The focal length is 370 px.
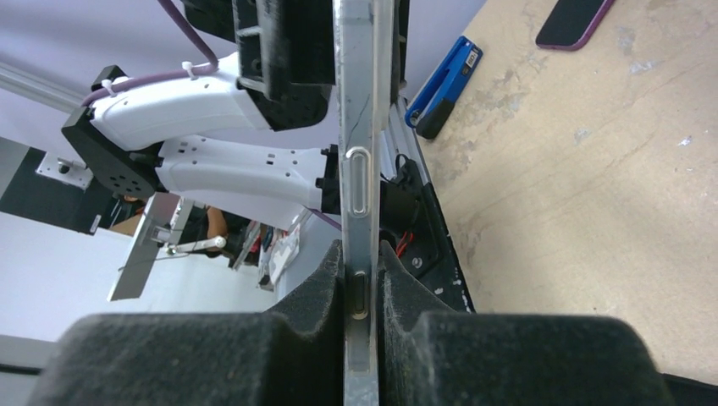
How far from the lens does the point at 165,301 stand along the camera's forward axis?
252.7cm

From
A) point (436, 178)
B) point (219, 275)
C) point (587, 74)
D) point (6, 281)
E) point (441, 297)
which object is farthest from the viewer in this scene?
point (219, 275)

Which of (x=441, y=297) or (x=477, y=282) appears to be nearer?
(x=477, y=282)

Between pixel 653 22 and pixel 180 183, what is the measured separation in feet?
1.65

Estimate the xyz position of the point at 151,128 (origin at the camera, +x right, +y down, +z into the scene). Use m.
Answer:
(-0.215, -0.080, 0.366)

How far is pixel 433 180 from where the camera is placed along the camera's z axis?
0.53 meters

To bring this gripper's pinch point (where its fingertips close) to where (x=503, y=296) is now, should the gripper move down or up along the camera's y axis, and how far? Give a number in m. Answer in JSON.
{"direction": "down", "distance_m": 0.069}

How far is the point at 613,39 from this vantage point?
342 mm

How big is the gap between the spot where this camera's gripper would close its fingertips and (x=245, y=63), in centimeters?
11.3

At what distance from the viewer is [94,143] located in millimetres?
366

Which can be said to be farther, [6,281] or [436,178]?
[6,281]

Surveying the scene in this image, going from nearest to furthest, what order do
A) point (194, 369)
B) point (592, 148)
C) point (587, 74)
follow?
point (194, 369), point (592, 148), point (587, 74)

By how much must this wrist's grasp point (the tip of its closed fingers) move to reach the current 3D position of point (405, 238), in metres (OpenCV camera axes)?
(0.056, 0.026, 0.359)

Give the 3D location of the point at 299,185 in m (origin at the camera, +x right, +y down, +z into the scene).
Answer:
(-0.078, -0.028, 0.433)

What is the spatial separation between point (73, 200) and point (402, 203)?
1.03 metres

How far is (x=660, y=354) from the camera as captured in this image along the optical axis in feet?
0.76

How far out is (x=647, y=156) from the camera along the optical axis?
0.28 metres

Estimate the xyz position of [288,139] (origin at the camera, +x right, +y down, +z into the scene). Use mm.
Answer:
(-159, -144, 756)

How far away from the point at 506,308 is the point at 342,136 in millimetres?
311

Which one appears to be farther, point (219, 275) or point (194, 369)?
point (219, 275)

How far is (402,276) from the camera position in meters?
0.10

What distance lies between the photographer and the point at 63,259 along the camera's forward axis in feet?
7.64

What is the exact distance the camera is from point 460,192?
0.46 metres

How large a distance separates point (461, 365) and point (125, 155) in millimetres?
456

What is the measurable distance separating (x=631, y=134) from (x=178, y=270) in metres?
2.91

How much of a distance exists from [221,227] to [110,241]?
4.677 feet

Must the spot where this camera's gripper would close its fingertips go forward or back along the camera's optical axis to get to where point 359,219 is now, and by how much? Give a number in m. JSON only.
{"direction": "back", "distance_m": 0.049}
